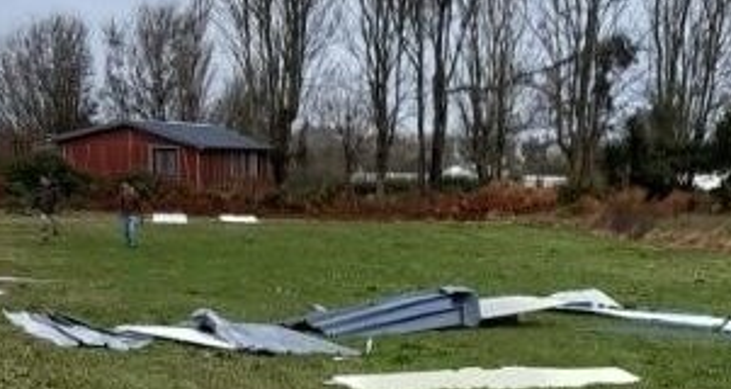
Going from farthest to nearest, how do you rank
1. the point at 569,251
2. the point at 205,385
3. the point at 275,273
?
the point at 569,251
the point at 275,273
the point at 205,385

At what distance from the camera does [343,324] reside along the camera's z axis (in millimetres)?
11934

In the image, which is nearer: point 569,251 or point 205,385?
point 205,385

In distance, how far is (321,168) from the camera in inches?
2306

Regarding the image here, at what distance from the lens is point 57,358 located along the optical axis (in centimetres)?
962

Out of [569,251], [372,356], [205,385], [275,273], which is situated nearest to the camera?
[205,385]

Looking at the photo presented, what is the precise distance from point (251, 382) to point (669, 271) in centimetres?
1303

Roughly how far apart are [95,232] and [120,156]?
2153 centimetres

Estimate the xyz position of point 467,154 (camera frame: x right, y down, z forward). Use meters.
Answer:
(4.22, -1.65, 51.57)

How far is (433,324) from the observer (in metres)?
12.2

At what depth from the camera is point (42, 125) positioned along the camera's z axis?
60320 millimetres

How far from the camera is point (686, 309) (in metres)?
14.7

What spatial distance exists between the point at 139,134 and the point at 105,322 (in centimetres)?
3709

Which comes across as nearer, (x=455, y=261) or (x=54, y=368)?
(x=54, y=368)

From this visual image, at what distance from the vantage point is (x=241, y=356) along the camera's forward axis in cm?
1048

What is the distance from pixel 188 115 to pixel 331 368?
171ft

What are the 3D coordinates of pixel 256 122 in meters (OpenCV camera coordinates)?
(-4.27, -2.83, 51.16)

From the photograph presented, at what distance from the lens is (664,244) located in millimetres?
27526

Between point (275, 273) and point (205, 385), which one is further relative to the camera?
point (275, 273)

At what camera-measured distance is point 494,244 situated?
87.4 feet

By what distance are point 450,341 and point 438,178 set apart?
36455 mm

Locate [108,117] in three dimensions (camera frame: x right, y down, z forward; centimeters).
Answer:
(-1191, -353, 6110)

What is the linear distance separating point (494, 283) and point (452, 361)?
7417 mm
